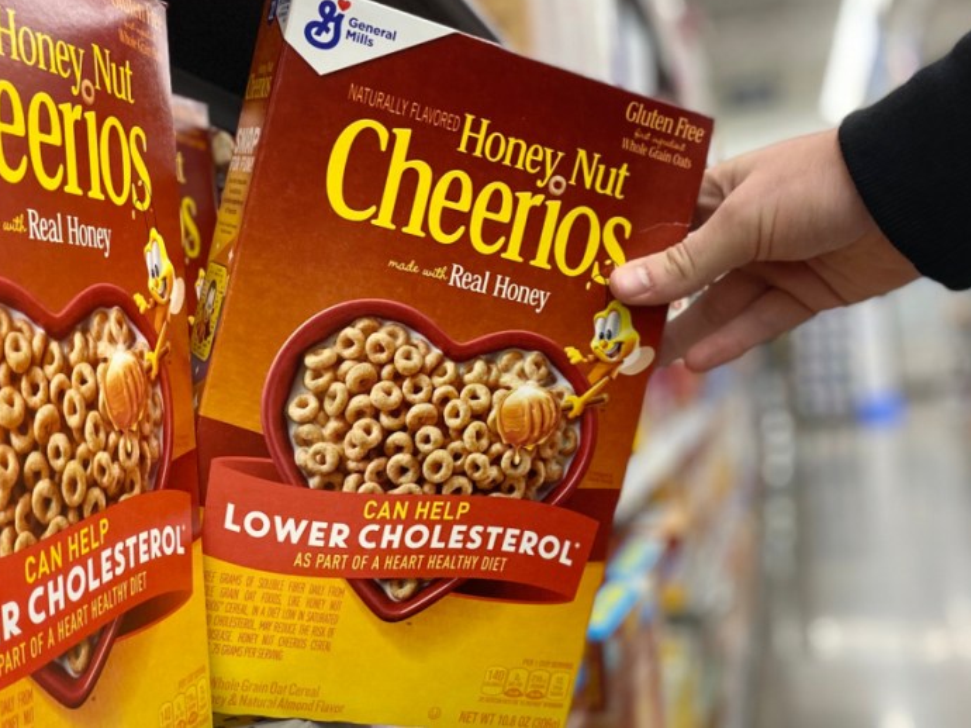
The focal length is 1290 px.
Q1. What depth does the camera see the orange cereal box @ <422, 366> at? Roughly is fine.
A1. 52 cm.

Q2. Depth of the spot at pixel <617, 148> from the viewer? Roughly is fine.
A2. 54 cm.

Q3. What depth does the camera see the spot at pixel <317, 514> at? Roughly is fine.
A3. 51 cm.

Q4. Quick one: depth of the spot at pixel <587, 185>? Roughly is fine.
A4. 53 cm.

